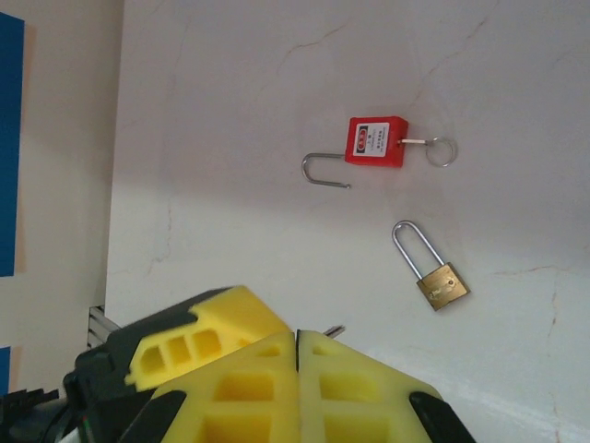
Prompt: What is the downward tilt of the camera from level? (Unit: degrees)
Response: about 50°

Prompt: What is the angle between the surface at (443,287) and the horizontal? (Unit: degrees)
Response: about 5°

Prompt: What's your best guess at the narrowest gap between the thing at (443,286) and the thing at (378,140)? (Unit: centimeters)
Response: about 4.3cm

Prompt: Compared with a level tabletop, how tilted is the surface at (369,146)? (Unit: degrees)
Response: about 2°

